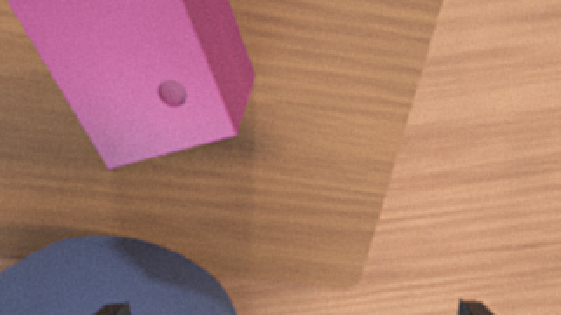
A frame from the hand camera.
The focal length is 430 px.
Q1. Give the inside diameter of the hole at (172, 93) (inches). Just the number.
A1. 0.4

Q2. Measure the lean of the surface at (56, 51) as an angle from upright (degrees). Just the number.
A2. 90

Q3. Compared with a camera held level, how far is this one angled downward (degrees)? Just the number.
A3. 63

